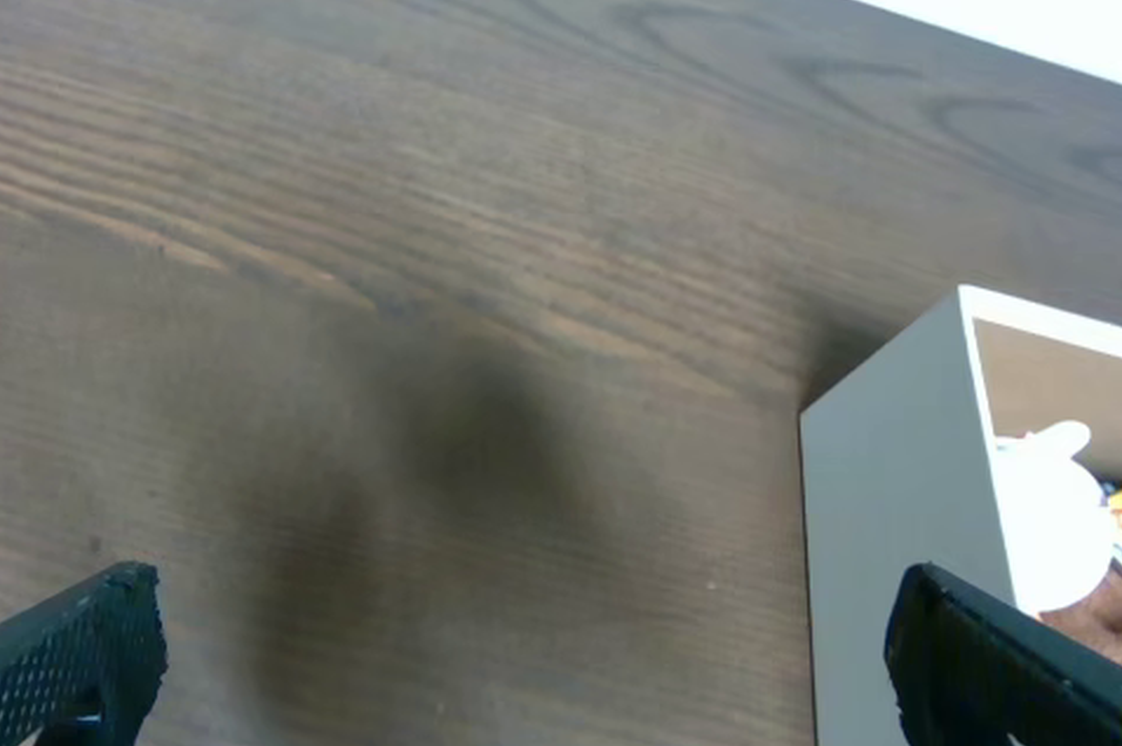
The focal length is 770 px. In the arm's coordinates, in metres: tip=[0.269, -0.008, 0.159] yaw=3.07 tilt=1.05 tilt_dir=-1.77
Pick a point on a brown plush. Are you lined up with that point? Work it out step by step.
Brown plush: at (1111, 620)
Where the gripper would land if lowered straight down: (382, 739)
Error right in the image ≈ 0.215 m
Error up in the image ≈ 0.032 m
Image right, in the arm's axes = (cos(yaw), sin(yaw)) = (cos(3.07), sin(3.07)) = (-0.997, 0.072)
Image up, in the arm's axes = (-sin(yaw), cos(yaw)) = (-0.072, -0.997)
Move = error right * image right + error up * image up = 0.215 * (-0.997, 0.072) + 0.032 * (-0.072, -0.997) = (-0.217, -0.016) m
Target = tip + move = (0.269, -0.008) + (-0.217, -0.016) = (0.052, -0.024) m
Distance to move = sqrt((-0.217)^2 + (-0.016)^2) = 0.218 m
Lined up (within 0.02 m)? 0.218 >= 0.02, so no
